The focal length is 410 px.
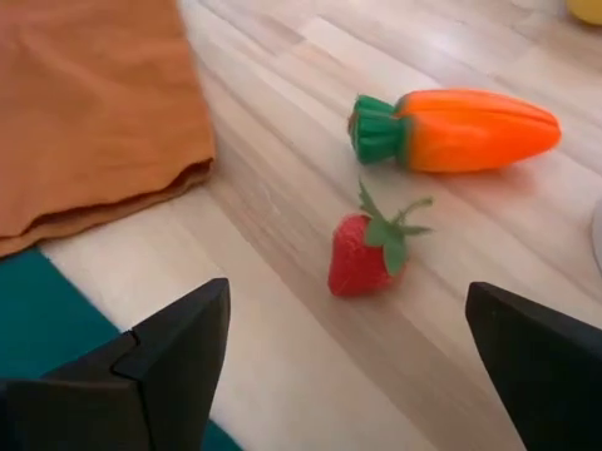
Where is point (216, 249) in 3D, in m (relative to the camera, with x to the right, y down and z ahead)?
(-0.040, 0.012, 0.195)

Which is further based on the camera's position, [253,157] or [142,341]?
[253,157]

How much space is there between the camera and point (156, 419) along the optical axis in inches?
2.52

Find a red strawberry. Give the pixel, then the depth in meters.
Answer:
(365,251), 0.155 meters

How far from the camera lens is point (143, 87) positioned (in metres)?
0.262

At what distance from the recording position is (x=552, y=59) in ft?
0.775

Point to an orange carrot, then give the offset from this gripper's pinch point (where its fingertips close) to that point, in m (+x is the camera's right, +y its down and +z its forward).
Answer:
[458,129], offset (0.056, -0.061, 0.066)

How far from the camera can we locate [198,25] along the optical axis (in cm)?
30.2

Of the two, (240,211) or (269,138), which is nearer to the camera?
(240,211)

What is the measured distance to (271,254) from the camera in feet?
0.620

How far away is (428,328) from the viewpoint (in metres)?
0.162

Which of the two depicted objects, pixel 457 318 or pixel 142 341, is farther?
pixel 457 318

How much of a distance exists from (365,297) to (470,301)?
68 mm

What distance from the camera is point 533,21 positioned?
10.12 inches

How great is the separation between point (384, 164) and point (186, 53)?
16.3 centimetres

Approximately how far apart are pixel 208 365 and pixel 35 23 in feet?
1.054

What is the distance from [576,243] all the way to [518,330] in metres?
0.114

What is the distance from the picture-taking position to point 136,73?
26.9cm

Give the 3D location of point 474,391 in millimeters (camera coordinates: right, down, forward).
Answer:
(64, 61, 147)
